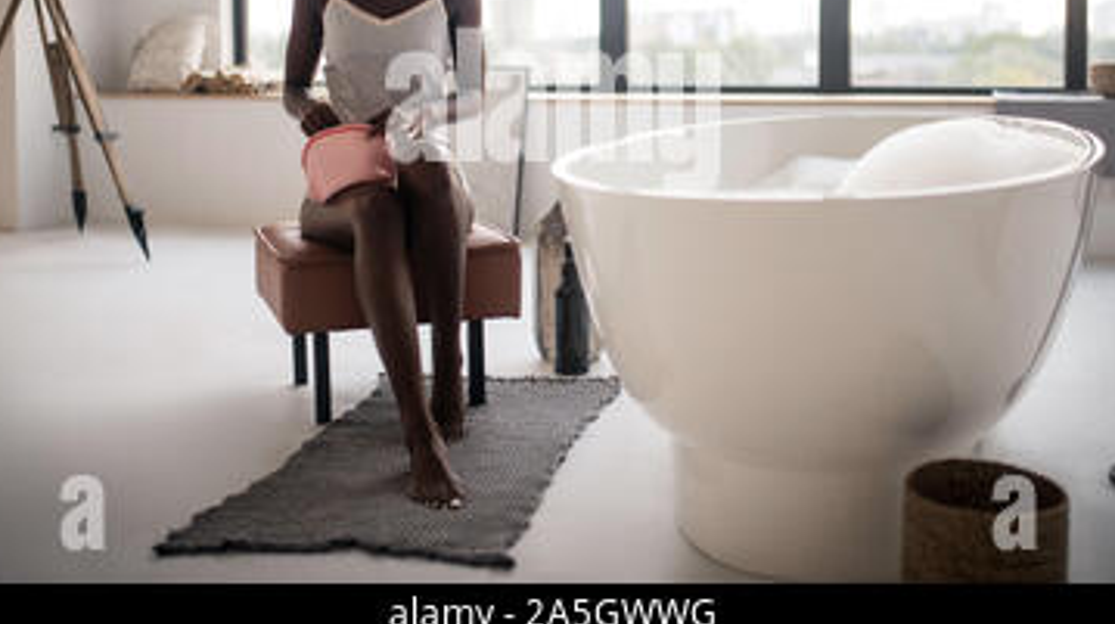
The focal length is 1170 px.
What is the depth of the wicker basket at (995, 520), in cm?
139.5
